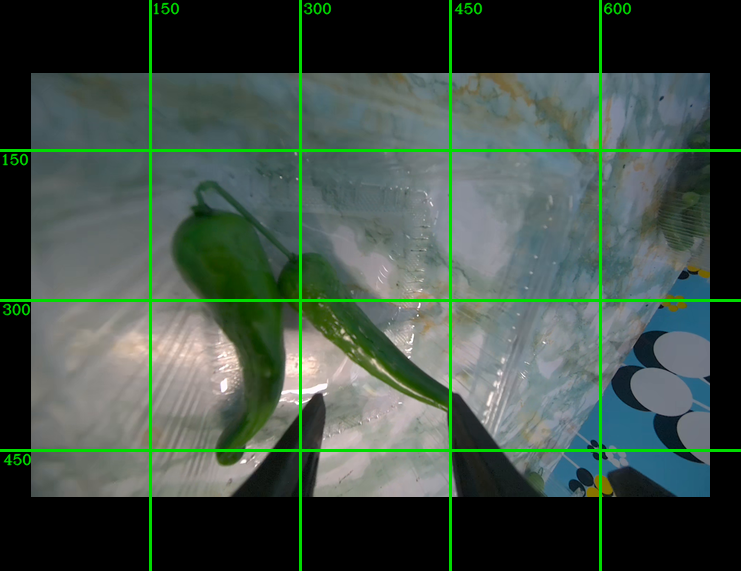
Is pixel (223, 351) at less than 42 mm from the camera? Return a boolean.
False

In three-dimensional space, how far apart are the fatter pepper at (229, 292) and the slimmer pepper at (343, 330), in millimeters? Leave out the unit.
42

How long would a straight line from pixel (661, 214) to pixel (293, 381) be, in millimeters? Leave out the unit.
427

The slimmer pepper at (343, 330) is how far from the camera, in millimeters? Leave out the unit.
96

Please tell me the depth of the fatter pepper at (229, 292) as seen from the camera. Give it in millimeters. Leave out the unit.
73

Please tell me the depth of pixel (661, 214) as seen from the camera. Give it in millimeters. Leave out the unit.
281

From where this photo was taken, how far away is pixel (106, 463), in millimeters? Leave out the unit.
92

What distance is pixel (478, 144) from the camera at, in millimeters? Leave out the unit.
124

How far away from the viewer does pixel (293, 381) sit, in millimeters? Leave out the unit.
118

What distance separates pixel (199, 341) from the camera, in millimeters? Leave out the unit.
94

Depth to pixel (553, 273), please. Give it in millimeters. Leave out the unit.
210

